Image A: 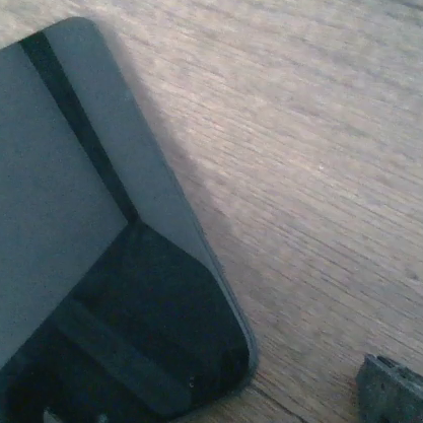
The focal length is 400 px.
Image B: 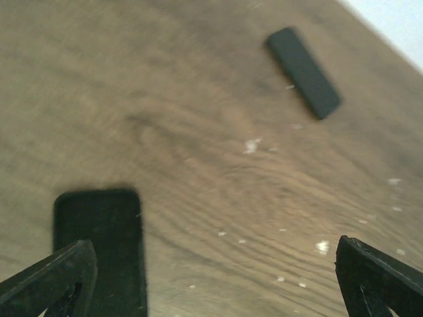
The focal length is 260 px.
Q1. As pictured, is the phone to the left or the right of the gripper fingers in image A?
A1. left

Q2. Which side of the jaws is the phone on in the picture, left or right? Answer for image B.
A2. right

